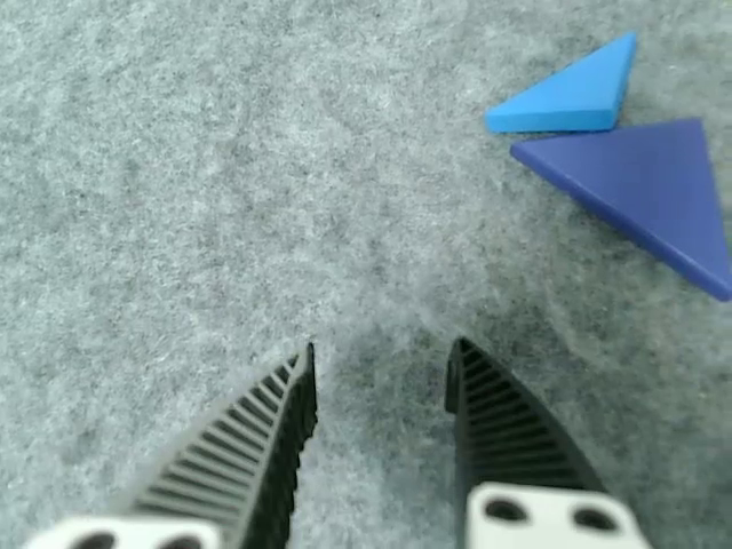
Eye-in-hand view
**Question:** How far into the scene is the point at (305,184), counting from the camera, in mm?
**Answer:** Roughly 158 mm

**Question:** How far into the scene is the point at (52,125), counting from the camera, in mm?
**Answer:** Roughly 173 mm

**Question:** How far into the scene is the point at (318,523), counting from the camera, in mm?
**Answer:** Roughly 151 mm

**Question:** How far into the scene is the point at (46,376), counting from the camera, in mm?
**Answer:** Roughly 166 mm

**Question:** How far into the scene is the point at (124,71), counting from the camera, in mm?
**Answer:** Roughly 171 mm

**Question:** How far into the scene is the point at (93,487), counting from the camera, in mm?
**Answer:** Roughly 160 mm

